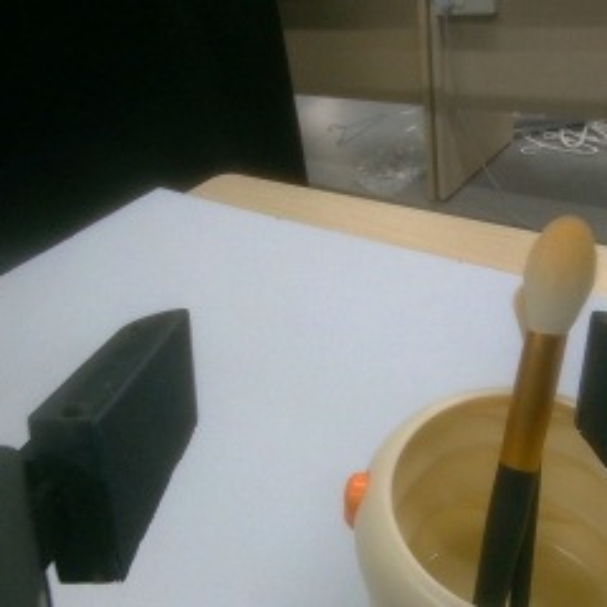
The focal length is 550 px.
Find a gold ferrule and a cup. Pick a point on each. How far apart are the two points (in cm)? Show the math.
Gold ferrule: pixel (542, 347), depth ≈ 17.3 cm
Cup: pixel (416, 499), depth ≈ 21.6 cm
Offset across the image ≈ 7.1 cm
Depth offset = 21.6 − 17.3 = 4.3 cm
Distance = √(offset across the image² + depth offset²) = √(7.1² + 4.3²) = 8.3 cm
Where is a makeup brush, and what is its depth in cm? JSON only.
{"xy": [562, 261], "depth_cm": 16.6}
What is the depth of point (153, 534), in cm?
28.7
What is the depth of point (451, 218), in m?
0.546
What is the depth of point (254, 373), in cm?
37.3
